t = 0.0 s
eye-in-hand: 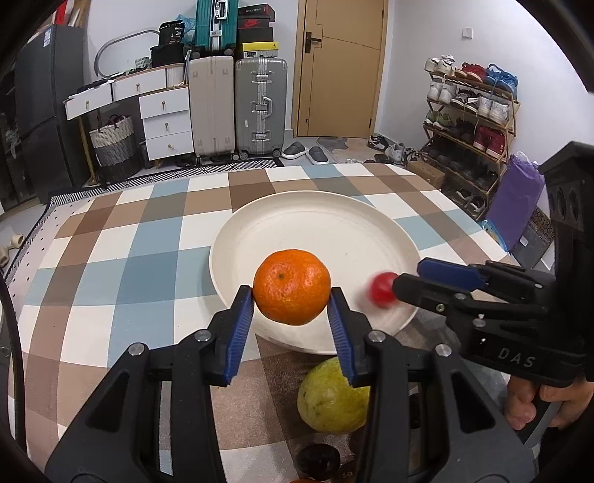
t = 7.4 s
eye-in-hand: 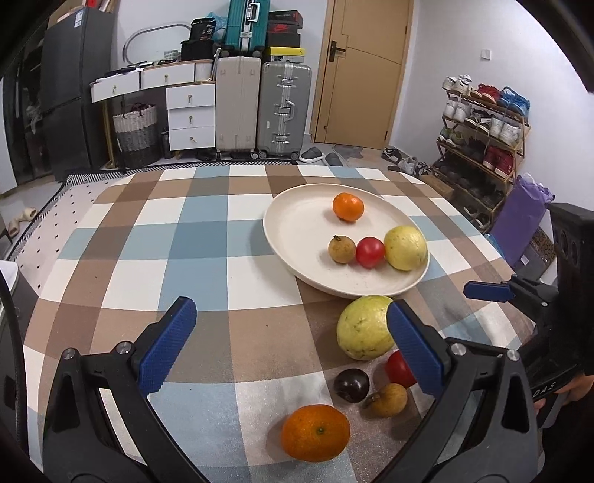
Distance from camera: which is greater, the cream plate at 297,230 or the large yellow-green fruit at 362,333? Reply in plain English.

The cream plate sits farther back.

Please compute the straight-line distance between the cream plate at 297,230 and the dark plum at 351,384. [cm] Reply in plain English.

Around 20.6 centimeters.

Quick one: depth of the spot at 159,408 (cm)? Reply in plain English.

It's roughly 11.7 centimeters from the lens.

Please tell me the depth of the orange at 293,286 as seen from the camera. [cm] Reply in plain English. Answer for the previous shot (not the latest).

Close to 11.2 centimeters.

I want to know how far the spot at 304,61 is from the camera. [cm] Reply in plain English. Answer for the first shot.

Approximately 209.4 centimeters.

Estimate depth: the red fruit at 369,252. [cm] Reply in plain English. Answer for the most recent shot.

Approximately 25.3 centimeters.

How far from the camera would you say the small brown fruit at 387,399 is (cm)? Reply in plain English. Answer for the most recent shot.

Looks like 12.6 centimeters.

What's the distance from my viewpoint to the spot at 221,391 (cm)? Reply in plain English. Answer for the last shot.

The depth is 14.3 centimeters.

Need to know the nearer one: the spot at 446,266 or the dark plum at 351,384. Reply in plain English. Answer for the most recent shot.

The dark plum at 351,384, it seems.

